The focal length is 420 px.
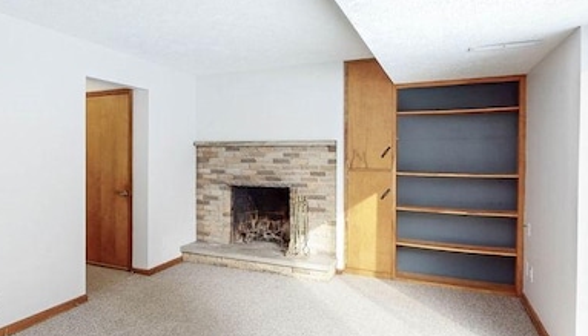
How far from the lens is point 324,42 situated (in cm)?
382

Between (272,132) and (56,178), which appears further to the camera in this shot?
(272,132)

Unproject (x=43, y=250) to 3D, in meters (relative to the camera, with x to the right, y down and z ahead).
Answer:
(-2.00, 0.66, 3.08)

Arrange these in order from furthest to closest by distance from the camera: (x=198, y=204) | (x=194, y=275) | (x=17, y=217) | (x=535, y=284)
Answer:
(x=198, y=204) → (x=194, y=275) → (x=535, y=284) → (x=17, y=217)

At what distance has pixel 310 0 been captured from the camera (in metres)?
2.78

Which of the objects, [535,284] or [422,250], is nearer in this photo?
[535,284]

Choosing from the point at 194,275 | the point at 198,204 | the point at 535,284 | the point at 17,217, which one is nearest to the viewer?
the point at 17,217

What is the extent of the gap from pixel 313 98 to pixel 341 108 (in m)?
0.33

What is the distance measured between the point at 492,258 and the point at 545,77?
187 cm

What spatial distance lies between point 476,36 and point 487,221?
223cm

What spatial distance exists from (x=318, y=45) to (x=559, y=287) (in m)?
2.58

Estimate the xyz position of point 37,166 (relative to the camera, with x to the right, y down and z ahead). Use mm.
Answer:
(-1991, -14, 3029)

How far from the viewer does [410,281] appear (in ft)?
14.8

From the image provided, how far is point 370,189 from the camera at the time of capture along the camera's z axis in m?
4.64

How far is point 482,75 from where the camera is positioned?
13.8 feet

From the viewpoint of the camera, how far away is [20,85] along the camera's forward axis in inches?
114

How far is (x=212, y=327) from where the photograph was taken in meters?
3.05

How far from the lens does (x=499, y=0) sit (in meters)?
2.24

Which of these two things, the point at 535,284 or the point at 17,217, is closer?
the point at 17,217

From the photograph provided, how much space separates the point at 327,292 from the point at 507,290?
171cm

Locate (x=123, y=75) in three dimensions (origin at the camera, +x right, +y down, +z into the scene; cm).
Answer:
(-165, -88, 393)

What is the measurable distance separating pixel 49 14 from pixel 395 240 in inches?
147

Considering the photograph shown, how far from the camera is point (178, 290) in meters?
3.85
